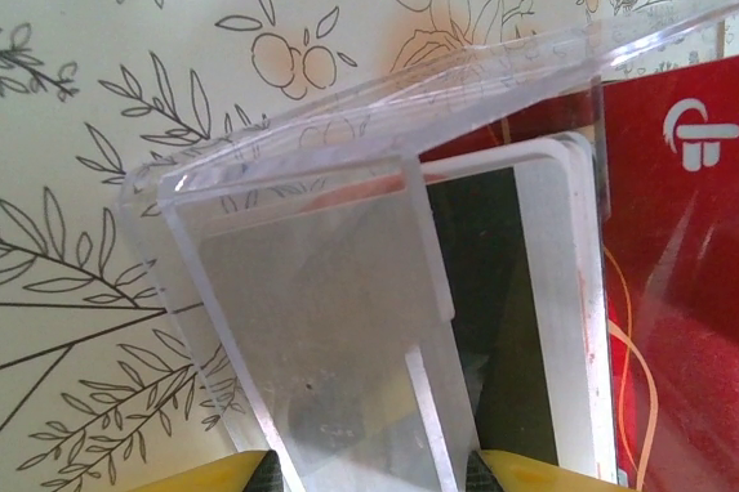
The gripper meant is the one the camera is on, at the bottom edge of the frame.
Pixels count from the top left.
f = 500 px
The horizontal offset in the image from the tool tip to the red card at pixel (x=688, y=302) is 0.05 metres right.
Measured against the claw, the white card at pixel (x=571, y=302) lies right.
